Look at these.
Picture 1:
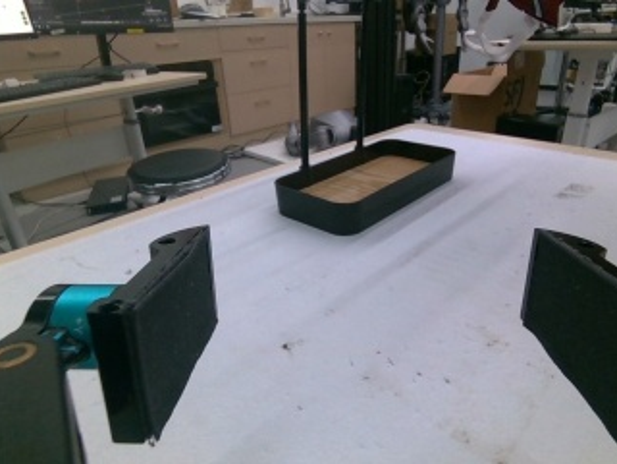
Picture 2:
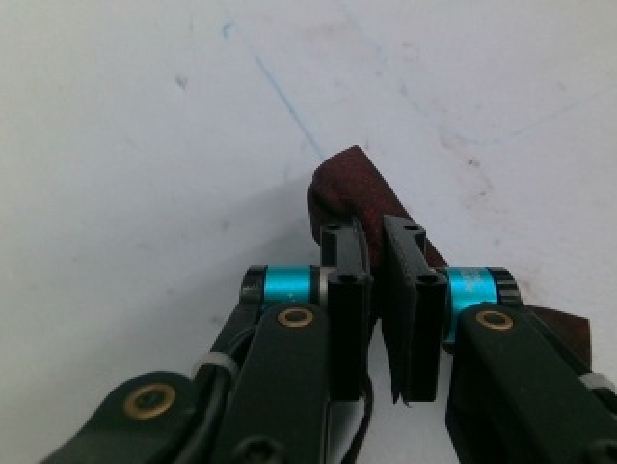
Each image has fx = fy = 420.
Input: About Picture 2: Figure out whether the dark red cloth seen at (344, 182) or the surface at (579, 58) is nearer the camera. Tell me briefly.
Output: It looks like the dark red cloth seen at (344, 182) is nearer.
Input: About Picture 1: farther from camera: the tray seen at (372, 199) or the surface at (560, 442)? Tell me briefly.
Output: I'd go with the tray seen at (372, 199).
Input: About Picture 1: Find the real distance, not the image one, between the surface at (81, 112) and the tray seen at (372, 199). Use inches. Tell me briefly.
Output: My estimate is 81.9 inches.
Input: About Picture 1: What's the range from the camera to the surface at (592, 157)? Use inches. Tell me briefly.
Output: The surface at (592, 157) sits about 19.8 inches away.
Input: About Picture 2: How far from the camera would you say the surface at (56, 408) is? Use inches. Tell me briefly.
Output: It's 4.4 inches away.
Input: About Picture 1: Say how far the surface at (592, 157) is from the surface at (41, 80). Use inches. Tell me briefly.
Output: Around 66.4 inches, point to point.
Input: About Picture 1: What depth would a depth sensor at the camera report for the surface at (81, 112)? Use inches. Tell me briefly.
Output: It's 79.6 inches away.
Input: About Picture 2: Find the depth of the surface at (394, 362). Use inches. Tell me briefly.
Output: It's about 3.5 inches away.
